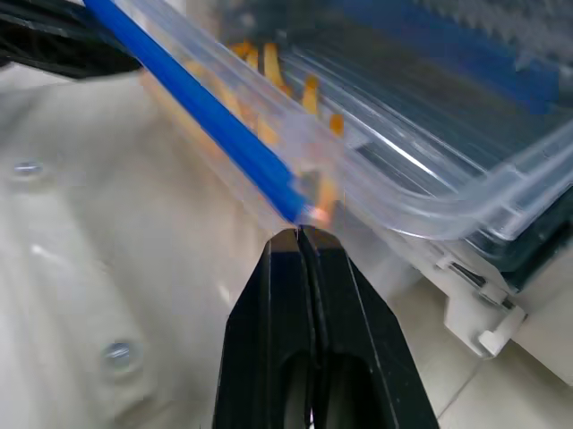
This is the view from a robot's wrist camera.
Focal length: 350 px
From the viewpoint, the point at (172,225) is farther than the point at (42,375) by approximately 0.07 meters.
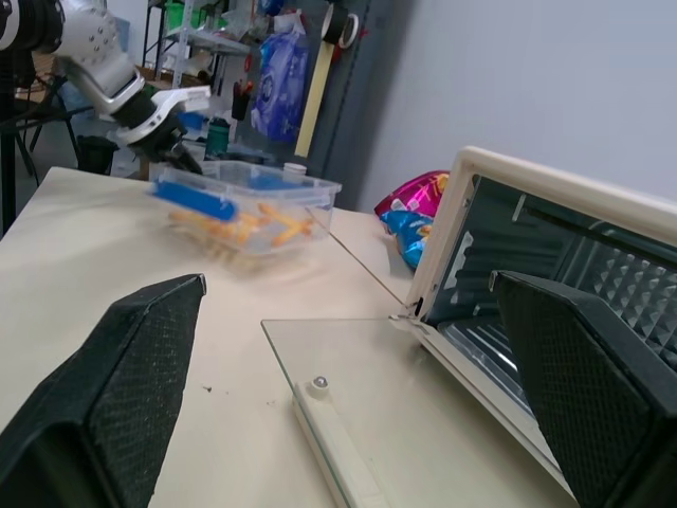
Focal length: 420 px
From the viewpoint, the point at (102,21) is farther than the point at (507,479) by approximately 0.15 meters.
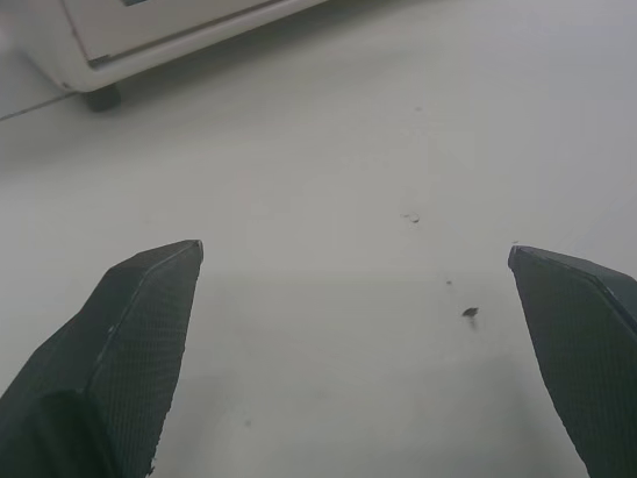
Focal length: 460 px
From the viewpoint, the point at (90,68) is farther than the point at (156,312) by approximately 0.11 meters.
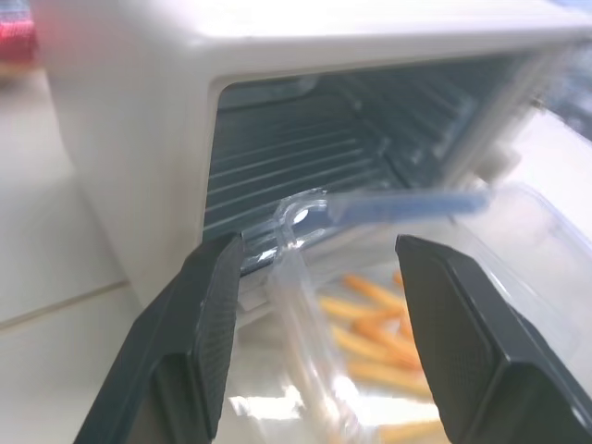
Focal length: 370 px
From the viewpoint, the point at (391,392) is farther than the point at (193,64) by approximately 0.12 meters.
